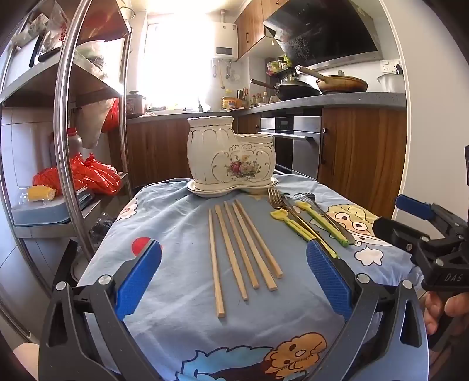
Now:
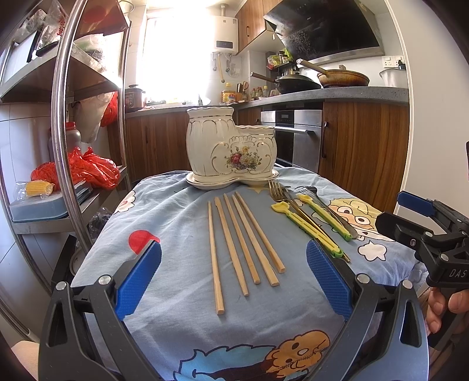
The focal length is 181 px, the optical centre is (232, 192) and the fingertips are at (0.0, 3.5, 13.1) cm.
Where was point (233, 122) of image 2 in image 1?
[233, 131]
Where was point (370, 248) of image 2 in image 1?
[366, 253]
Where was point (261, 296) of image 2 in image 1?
[259, 300]
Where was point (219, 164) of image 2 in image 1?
[220, 172]
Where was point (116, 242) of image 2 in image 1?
[120, 249]
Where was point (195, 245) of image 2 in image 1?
[197, 251]
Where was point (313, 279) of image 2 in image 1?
[311, 282]
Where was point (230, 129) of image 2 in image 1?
[230, 138]
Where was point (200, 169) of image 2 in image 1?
[201, 178]
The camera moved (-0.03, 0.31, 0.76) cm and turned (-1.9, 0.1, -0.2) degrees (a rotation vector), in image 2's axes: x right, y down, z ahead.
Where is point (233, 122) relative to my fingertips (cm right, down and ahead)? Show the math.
Same point in image 1: (233, 131)
Lens distortion: small
With the camera's turn undone = (233, 131) rotated by (1.9, -0.1, 0.2) degrees = (233, 124)
Disparity in y = 124 - 122 = 2 px, too small to triangulate
Estimated depth ≈ 30.5 cm
Right of the camera ≈ 0.3 cm
Down from the camera ≈ -12.3 cm
From the fingertips = (right, down, depth) - fingertips = (0.3, -12.3, 30.5) - (0.0, 3.5, 13.1) = (0.3, -15.8, 17.4) cm
If I closed now, would that point be between the fingertips? no
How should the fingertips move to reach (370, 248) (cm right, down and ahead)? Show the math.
Same point in image 1: (366, 253)
Lens distortion: too large to triangulate
Estimated depth ≈ 15.9 cm
Right of the camera ≈ 16.3 cm
Down from the camera ≈ 6.6 cm
From the fingertips = (right, down, depth) - fingertips = (16.3, 6.6, 15.9) - (0.0, 3.5, 13.1) = (16.3, 3.1, 2.8) cm
If I closed now, would that point be between the fingertips? no
